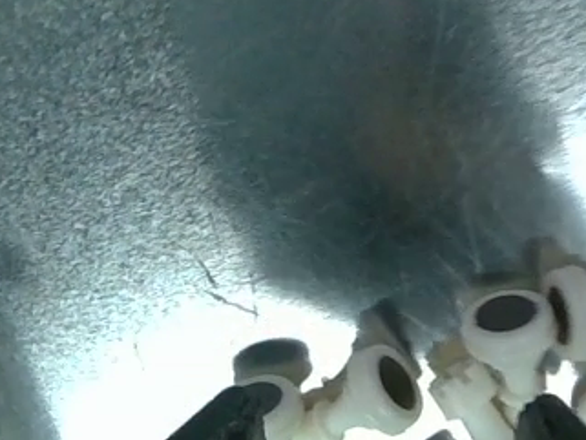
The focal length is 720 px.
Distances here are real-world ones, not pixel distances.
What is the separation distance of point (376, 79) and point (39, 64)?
0.061 m

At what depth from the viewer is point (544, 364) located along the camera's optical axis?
119 mm

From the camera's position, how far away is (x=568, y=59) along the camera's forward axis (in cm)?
11.7

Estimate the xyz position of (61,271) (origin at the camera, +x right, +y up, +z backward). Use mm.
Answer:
(-43, -9, -141)

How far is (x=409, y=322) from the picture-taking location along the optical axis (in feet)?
0.432

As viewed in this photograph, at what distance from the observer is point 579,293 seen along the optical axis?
11.2 centimetres

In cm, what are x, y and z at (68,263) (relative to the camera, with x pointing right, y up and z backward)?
(-4.1, -0.8, -14.0)

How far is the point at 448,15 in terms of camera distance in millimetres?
119

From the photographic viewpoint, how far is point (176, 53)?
129 millimetres

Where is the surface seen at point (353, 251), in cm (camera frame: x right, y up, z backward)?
(1.1, -0.6, -13.1)

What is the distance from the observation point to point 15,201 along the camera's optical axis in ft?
0.457

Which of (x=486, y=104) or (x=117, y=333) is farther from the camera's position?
(x=117, y=333)

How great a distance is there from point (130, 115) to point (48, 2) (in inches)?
0.96

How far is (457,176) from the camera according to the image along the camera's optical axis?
4.92 inches

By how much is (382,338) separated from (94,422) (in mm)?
59

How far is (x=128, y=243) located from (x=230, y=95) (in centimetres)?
3.4

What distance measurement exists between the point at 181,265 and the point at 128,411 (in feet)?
0.103

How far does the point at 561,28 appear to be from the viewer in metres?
0.117

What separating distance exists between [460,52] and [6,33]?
81mm
